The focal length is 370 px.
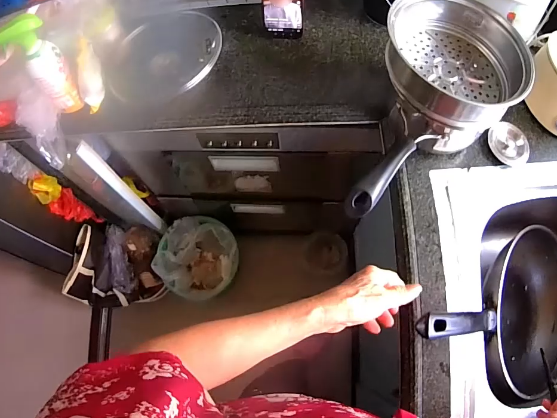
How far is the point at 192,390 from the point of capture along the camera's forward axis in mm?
234

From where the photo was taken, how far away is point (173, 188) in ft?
3.456

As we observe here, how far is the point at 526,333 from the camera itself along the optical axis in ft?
1.934

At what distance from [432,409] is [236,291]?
108.4cm

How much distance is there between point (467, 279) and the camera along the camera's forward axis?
19.02 inches

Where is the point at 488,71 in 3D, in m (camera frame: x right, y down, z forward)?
(0.323, -0.198, 0.462)

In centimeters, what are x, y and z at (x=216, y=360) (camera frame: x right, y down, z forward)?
(-5.7, 14.5, 32.3)

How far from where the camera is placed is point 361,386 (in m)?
1.066

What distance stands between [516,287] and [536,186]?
22.5 cm

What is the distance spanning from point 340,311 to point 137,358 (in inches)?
7.72

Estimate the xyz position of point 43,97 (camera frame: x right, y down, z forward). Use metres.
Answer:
(-0.466, -0.206, 0.593)

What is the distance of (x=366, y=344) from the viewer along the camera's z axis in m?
1.112

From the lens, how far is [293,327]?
348 mm

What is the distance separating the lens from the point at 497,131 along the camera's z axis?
0.530m

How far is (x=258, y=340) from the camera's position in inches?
13.47
